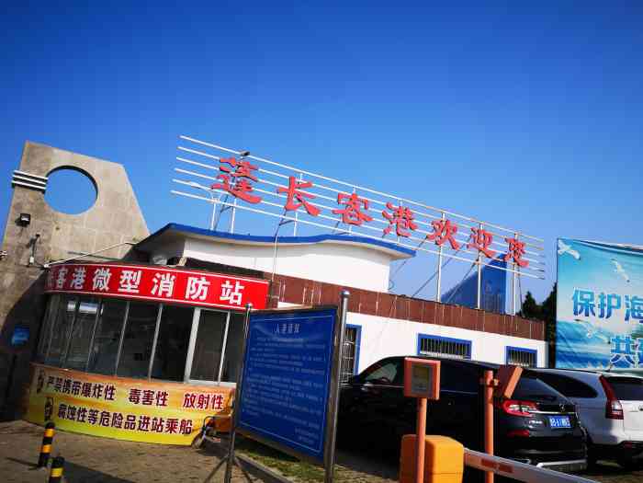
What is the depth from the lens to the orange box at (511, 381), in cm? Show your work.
Opposite edges: (513, 364), (501, 398)
Real size parallel to the image plane ≈ 26.6 cm
Size in the image = sqrt((513 - 501)^2 + (398 - 364)^2) = 36 px
Focal length ≈ 500 px
Depth = focal length * real size / size in the image = 500 * 26.6 / 36 = 369.4 cm
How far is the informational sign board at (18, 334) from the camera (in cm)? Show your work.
Opposite edges: (19, 325), (19, 346)
Real size parallel to the image plane ≈ 34.5 cm
Size in the image = 346 - 325 = 21 px
Depth = focal length * real size / size in the image = 500 * 34.5 / 21 = 821.4 cm
